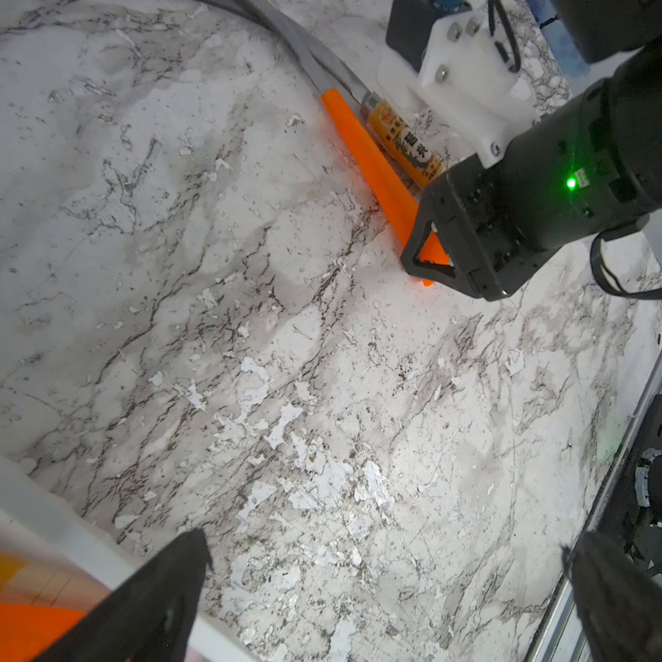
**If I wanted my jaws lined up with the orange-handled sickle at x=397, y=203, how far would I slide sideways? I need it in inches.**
right 0.5

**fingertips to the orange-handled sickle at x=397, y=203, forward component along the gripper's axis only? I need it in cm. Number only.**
21.4

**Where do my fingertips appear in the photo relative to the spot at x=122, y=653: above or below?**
above

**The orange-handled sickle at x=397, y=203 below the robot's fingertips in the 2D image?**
no

